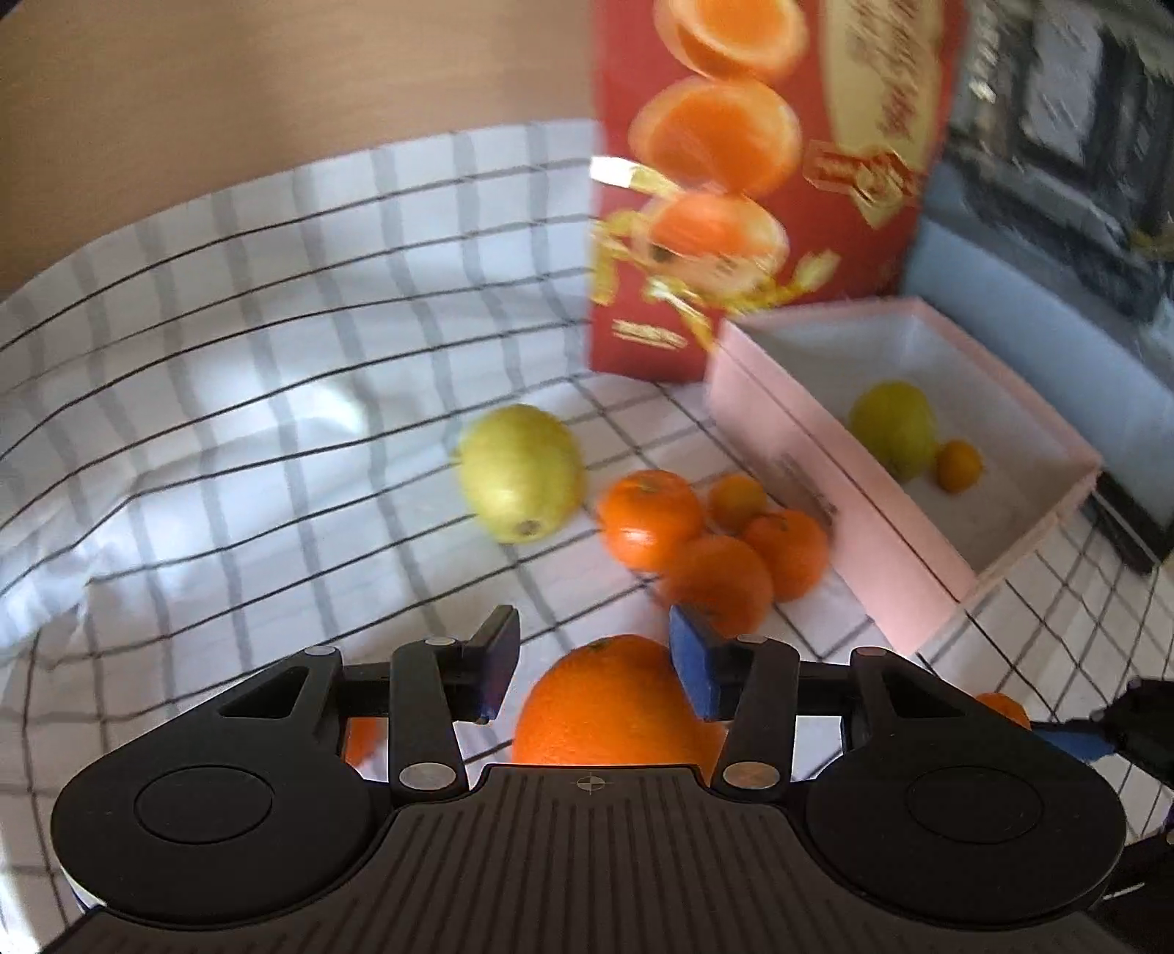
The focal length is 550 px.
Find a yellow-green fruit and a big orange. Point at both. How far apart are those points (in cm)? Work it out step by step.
Yellow-green fruit: pixel (523, 481), depth ≈ 23.0 cm
Big orange: pixel (715, 574), depth ≈ 20.6 cm
Offset across the image ≈ 8.4 cm
Depth offset = 23.0 - 20.6 = 2.4 cm
Distance = √(offset across the image² + depth offset²) = √(8.4² + 2.4²) = 8.7 cm
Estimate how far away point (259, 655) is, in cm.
21.2
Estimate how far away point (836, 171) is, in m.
0.261
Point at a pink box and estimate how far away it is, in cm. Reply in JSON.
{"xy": [919, 555], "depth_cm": 20.0}
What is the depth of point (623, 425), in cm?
32.9
